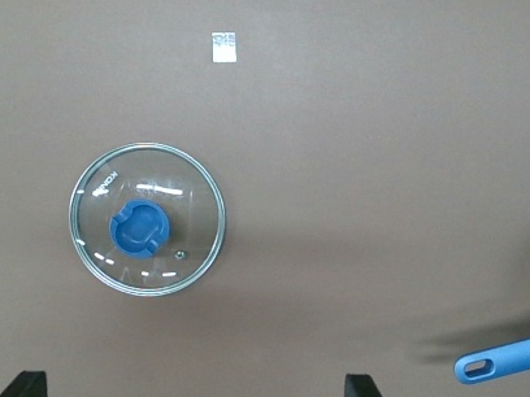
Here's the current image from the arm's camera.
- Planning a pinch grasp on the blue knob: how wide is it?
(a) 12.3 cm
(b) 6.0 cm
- b
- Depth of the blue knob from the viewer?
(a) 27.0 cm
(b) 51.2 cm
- b
